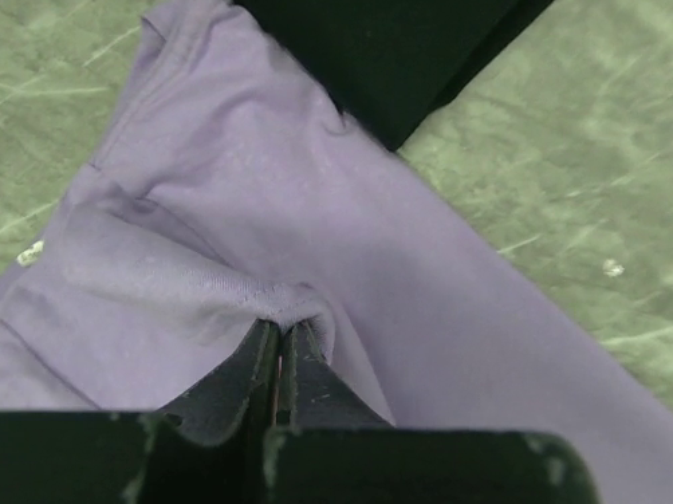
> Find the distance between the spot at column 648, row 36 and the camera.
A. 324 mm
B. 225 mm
B
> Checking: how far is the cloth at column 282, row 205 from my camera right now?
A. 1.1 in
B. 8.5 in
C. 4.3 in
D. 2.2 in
B
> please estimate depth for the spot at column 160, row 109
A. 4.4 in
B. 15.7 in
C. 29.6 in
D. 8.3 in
D
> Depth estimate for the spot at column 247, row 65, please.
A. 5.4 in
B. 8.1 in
B
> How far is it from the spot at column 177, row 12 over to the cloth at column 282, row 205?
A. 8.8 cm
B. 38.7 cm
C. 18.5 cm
A
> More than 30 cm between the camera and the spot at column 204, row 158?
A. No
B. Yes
A
